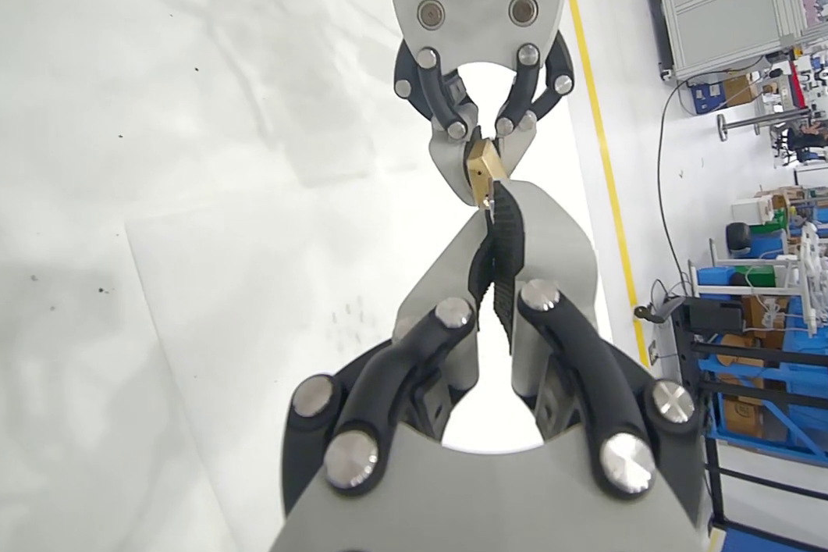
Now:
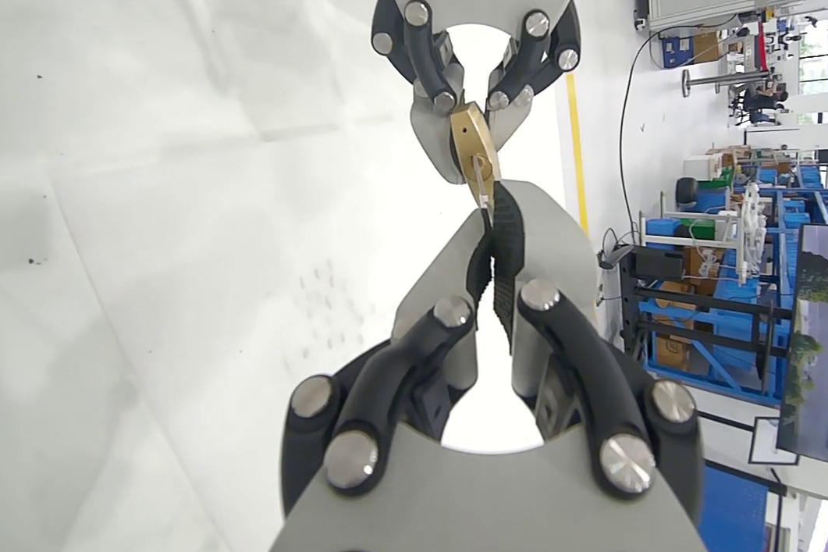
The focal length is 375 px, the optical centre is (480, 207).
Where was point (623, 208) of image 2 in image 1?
[670, 257]
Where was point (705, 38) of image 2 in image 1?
[736, 82]
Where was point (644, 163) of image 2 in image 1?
[687, 211]
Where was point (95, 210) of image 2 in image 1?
[159, 248]
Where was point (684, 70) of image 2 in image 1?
[718, 115]
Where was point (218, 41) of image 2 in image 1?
[268, 106]
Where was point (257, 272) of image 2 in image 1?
[295, 307]
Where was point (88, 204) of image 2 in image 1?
[154, 243]
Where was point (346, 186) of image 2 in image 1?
[377, 229]
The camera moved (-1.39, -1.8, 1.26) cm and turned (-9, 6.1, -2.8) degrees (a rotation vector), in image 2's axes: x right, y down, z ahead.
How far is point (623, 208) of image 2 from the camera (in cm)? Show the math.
Match in image 1: (670, 257)
Lens distortion: small
With the camera's turn undone = (670, 257) rotated by (9, -6.1, 2.8) degrees = (620, 205)
Parallax in x = 620 - 623 = -3 px, too small to triangulate
Estimated depth ≈ 280.2 cm
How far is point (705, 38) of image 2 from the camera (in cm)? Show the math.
Match in image 1: (736, 82)
Lens distortion: small
With the camera's turn undone = (736, 82) rotated by (9, -6.1, 2.8) degrees = (702, 35)
Parallax in x = 702 - 705 = -3 px, too small to triangulate
Estimated depth ≈ 328.0 cm
